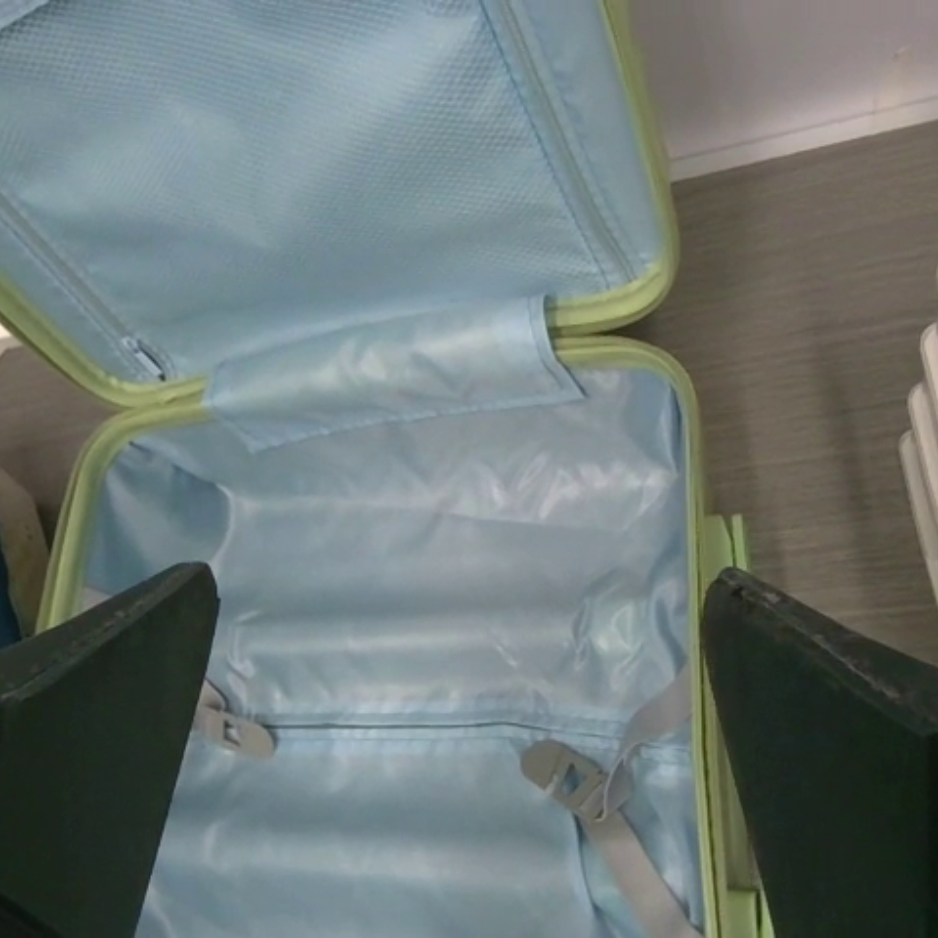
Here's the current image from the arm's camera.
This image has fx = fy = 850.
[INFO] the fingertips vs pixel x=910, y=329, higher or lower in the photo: lower
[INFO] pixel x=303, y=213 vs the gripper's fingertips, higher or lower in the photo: higher
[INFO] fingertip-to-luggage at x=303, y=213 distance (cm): 36.4
